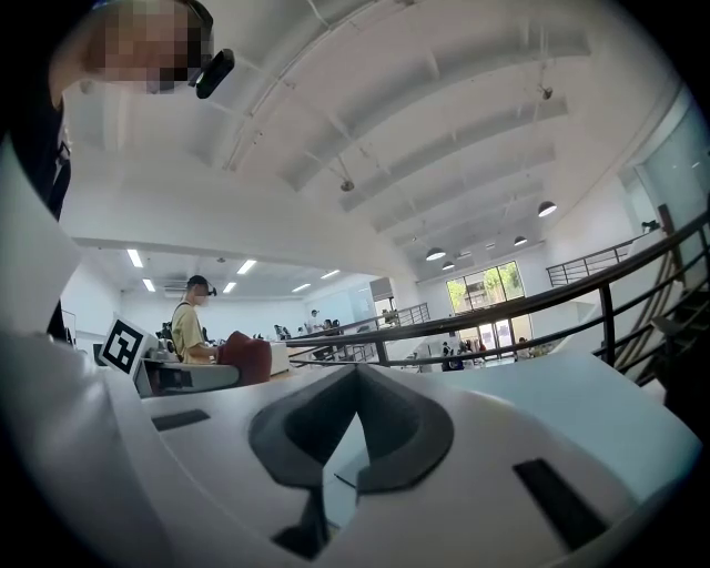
Prompt: From where this photo was taken, how far away is the surface at 511,271? No need to be exact.
Response: approximately 5.3 m

Prompt: From where this photo was taken, how far away is the cloth located at 245,358? No need to be exact.
Response: approximately 0.2 m

Prompt: From where this photo was taken, how far away is the surface at 288,214? No need to be exact.
Response: approximately 2.8 m

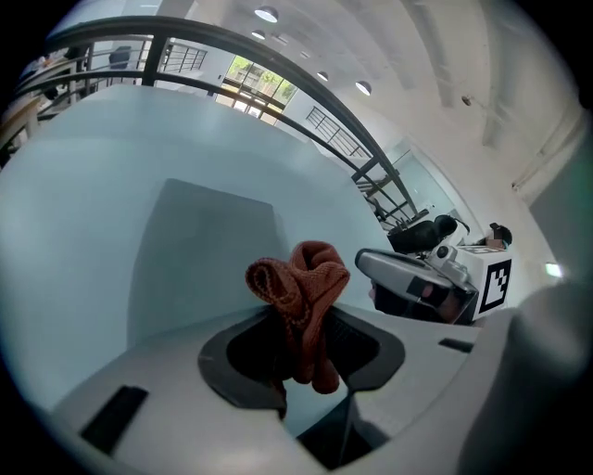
Prompt: From where this photo was taken, how far away is the surface at 195,265? No need to be exact.
Response: approximately 0.1 m

Prompt: From where this photo was taken, how far away is the surface at 189,265? No need to be exact.
Response: approximately 0.1 m

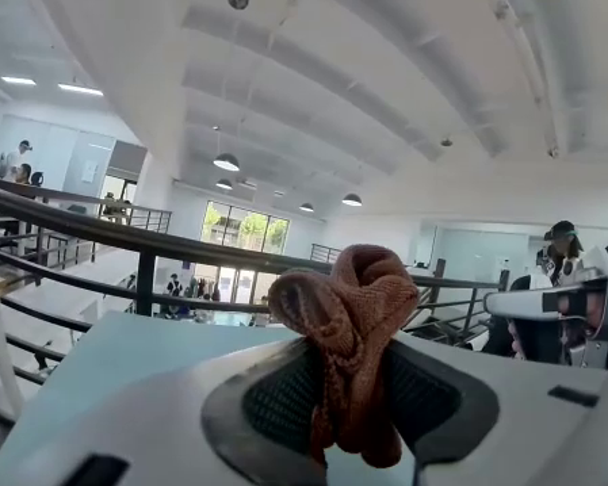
Prompt: From where this photo was taken, how far away is the surface at 245,71? No need to be exact.
Response: approximately 3.1 m

Prompt: From where this photo was taken, how far away is the surface at 214,234? No need to be exact.
Response: approximately 6.7 m

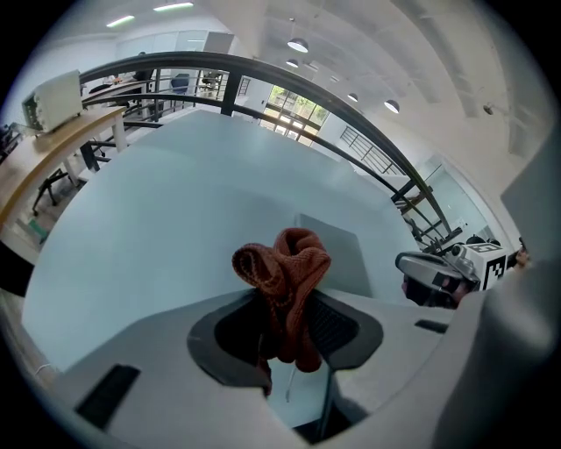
Prompt: From where this photo was taken, how far away is the surface at 171,158? No need to be exact.
Response: approximately 0.2 m

Prompt: From where this photo was taken, how far away is the surface at 295,224? No need to be exact.
Response: approximately 0.2 m

